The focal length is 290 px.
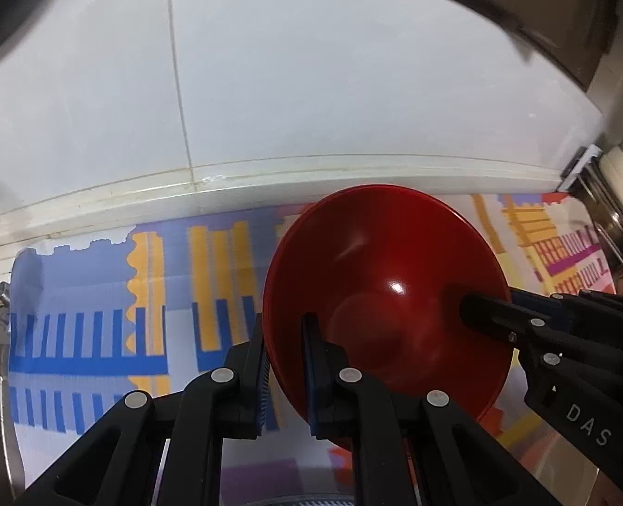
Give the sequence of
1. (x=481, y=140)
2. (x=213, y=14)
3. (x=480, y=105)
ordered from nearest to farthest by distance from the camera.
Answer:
(x=213, y=14), (x=480, y=105), (x=481, y=140)

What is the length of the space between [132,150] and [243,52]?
0.124 metres

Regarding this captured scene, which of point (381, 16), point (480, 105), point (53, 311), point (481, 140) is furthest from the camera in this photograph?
point (481, 140)

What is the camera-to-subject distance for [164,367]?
0.193m

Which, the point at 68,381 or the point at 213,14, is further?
the point at 68,381

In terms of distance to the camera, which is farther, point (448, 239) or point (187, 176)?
point (187, 176)

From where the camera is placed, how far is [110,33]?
109 mm

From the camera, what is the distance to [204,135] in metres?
0.211

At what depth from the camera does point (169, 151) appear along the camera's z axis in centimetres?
21.2

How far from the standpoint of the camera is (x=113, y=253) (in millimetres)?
227

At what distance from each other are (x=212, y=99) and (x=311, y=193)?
0.457 ft

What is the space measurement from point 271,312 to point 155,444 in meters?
0.062

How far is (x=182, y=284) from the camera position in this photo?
23.4cm

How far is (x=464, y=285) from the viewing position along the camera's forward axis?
0.137m

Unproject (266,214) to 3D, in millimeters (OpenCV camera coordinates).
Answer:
(-45, -38, 280)

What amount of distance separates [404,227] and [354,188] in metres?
0.037

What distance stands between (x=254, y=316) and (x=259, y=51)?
0.689ft

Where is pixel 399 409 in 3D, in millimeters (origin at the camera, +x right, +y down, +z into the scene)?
(26, 44, 69)

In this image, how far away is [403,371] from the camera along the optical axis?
0.144 metres

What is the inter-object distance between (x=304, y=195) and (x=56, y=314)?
0.933ft

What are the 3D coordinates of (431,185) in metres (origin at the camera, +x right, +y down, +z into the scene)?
(0.152, -0.083, 0.328)

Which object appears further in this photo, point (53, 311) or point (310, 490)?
point (53, 311)

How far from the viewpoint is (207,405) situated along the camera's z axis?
0.202ft
